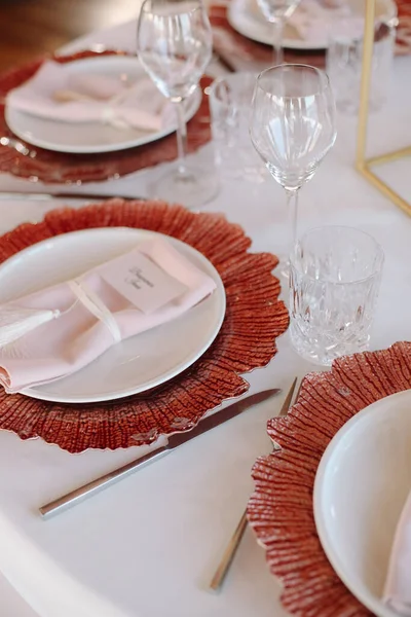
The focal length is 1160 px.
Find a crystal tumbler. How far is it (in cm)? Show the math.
Pixel: (333, 292)
Edge pixels: (322, 364), (343, 227)
Size in pixels = √((343 - 322)² + (364 - 227)²) = 139 px
Physical size ≈ 12.3 cm
Distance = focal length × physical size / size in pixels = 1160 × 12.3 / 139 = 102.6 cm
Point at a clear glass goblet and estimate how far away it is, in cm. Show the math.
Pixel: (293, 126)
Edge pixels: (289, 250), (293, 65)
Size in pixels = √((293 - 289)² + (250 - 65)²) = 185 px
Physical size ≈ 17.1 cm
Distance = focal length × physical size / size in pixels = 1160 × 17.1 / 185 = 107.2 cm
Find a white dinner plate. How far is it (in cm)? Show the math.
Pixel: (91, 130)
Edge pixels: (15, 134), (198, 88)
Size in pixels = √((198 - 15)² + (134 - 88)²) = 189 px
Physical size ≈ 21.9 cm
Distance = focal length × physical size / size in pixels = 1160 × 21.9 / 189 = 134.4 cm
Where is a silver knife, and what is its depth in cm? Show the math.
Pixel: (156, 451)
Edge pixels: (41, 513), (277, 388)
Size in pixels = √((277 - 41)² + (513 - 388)²) = 267 px
Physical size ≈ 22.1 cm
Distance = focal length × physical size / size in pixels = 1160 × 22.1 / 267 = 96.0 cm
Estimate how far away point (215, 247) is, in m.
1.140
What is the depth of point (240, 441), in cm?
97.1
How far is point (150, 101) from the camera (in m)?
1.355
